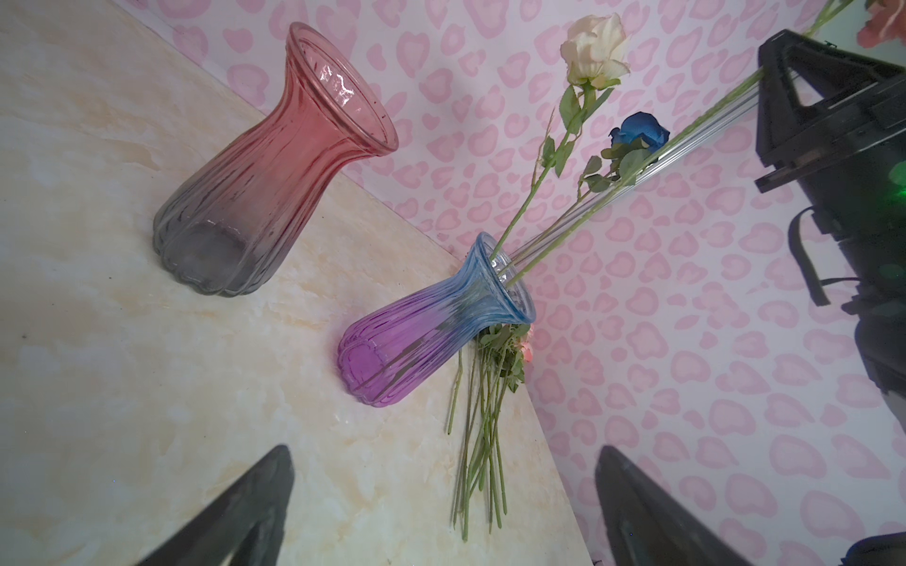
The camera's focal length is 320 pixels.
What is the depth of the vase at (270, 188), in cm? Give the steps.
Actual size ≈ 22.7 cm
Edges: (198, 291), (355, 70)
Size in the image = √((355 − 198)² + (291 − 70)²) = 271 px
Distance from the camera = focal length × actual size / size in the image = 320 × 22.7 / 271 = 26.8 cm
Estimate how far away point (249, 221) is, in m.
0.259
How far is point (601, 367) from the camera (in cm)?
81.6
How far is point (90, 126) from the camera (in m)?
0.289
